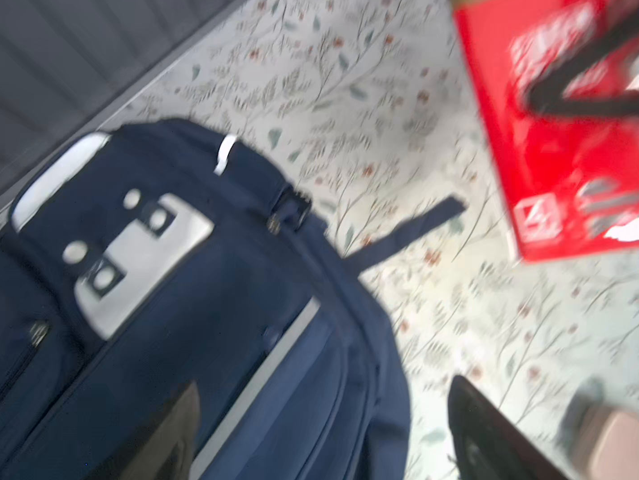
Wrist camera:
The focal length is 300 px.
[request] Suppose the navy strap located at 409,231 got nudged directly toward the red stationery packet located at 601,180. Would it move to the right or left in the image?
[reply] right
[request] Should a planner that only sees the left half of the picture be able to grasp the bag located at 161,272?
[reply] yes
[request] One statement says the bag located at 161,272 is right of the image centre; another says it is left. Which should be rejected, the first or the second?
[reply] the first
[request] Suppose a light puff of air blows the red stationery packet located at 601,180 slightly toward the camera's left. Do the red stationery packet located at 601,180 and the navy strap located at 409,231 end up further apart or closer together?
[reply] closer together
